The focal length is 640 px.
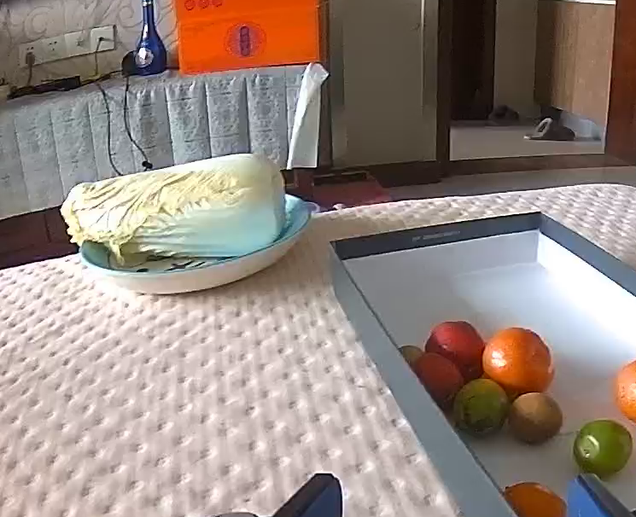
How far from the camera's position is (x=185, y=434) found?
0.335m

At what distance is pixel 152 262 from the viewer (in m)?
0.559

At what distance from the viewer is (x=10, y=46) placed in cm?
198.5

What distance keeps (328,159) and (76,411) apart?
6.513ft

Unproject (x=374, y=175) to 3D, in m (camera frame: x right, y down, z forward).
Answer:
(0.202, -0.308, 2.348)

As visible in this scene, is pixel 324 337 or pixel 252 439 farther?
pixel 324 337

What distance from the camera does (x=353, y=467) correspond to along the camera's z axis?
29.8 cm

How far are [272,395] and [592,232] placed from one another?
0.362 meters

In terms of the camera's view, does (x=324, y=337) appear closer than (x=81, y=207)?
Yes

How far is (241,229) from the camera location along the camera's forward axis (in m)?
0.519

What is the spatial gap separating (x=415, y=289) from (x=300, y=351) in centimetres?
11.0

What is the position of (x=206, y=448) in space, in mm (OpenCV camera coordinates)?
(-61, 97, 322)

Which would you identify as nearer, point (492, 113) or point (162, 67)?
point (162, 67)

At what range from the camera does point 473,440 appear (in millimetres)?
297

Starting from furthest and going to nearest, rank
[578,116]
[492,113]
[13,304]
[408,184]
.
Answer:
[492,113] > [578,116] > [408,184] > [13,304]

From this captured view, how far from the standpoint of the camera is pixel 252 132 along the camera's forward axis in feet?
6.051

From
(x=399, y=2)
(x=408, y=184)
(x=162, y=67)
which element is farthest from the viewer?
(x=408, y=184)

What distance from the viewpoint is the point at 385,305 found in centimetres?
44.6

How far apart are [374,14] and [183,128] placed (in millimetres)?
827

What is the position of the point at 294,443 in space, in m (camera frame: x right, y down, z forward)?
(-0.014, 0.094, 0.319)

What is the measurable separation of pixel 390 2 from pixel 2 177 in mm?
1406

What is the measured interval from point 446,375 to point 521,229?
21.5 cm

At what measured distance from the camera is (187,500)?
0.286 metres
